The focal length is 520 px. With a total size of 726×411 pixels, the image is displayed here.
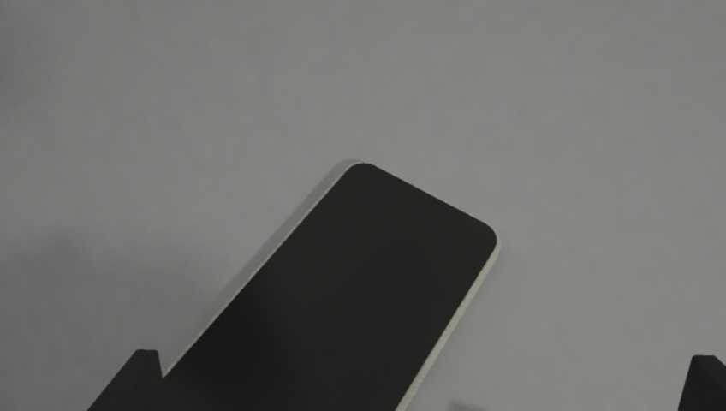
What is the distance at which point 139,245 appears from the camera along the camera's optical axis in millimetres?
213

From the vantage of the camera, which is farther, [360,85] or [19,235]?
[360,85]

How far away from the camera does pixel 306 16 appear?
29.6cm

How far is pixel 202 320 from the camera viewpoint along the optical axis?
194mm

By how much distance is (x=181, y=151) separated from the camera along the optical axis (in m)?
0.24

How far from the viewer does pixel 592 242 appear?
8.32 inches

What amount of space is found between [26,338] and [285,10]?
21.0 cm

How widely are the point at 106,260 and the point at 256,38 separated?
145 millimetres

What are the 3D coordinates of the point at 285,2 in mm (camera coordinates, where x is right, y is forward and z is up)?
(-45, 304, 118)

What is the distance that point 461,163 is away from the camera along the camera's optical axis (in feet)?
0.77

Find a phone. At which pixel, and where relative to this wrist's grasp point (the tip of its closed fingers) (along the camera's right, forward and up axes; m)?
[342,305], offset (-0.019, 0.083, -0.001)

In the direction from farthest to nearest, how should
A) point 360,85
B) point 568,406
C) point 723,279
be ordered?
point 360,85 > point 723,279 > point 568,406

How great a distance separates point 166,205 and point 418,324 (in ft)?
0.39

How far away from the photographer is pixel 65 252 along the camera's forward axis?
0.693 feet

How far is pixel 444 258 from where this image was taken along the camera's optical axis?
19.9 centimetres

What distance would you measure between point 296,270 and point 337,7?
0.573 ft

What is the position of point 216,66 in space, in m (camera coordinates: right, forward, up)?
(-0.077, 0.274, 0.073)

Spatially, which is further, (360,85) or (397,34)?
(397,34)
